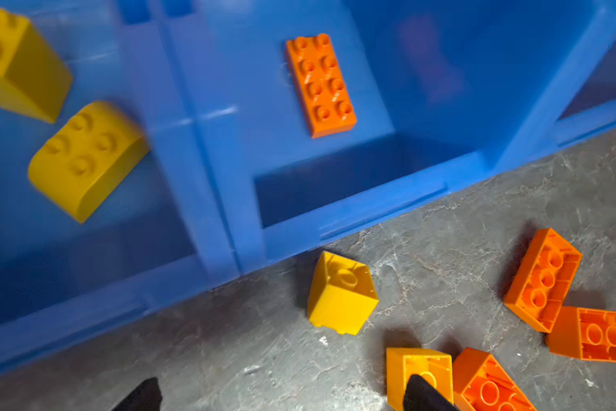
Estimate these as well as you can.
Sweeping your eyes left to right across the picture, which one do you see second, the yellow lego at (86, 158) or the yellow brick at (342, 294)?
the yellow brick
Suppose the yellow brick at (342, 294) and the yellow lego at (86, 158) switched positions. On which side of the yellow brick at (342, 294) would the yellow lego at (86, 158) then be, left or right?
right
